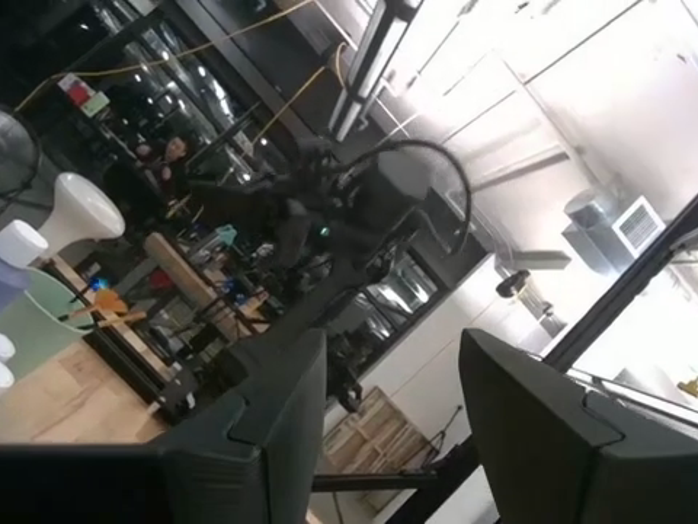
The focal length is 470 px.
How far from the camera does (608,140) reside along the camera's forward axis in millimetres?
2625

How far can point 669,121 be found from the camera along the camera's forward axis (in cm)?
224.3

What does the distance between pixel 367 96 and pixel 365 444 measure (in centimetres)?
311.9

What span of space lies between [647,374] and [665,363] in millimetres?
175

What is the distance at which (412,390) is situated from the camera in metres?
4.562

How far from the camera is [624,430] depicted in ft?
0.199

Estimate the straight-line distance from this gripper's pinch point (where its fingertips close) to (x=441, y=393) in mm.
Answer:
4750

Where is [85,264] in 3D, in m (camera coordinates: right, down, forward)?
(-1.367, 0.011, 2.452)

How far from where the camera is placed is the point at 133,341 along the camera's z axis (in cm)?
82.8

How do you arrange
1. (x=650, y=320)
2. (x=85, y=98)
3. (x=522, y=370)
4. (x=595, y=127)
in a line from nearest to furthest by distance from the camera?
(x=522, y=370) < (x=595, y=127) < (x=650, y=320) < (x=85, y=98)

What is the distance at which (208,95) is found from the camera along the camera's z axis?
172.81 inches

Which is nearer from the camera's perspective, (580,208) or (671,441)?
(671,441)

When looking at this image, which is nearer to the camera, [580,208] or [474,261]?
[580,208]

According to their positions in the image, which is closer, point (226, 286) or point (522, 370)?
point (522, 370)

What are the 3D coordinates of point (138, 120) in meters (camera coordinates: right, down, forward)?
(-1.871, -1.264, 4.222)

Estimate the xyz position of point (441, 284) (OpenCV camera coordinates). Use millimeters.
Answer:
(922, 225, 4685)

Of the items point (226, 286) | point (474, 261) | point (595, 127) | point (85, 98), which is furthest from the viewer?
point (474, 261)

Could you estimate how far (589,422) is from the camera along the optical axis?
0.205 ft

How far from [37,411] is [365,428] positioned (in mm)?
4288

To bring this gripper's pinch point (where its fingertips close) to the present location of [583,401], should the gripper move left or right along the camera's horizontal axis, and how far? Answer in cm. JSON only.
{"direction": "right", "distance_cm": 2.3}

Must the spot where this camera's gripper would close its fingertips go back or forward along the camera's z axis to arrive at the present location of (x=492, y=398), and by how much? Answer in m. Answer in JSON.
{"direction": "back", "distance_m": 0.023}

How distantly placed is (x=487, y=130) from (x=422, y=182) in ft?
10.708

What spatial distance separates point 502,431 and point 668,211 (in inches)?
123.48

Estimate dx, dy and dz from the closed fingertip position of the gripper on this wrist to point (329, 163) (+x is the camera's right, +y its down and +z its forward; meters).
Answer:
(-0.031, -0.116, 0.354)

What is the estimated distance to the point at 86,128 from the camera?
13.439 feet

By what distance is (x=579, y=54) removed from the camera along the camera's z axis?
2.370 meters

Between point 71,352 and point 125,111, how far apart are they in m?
4.180
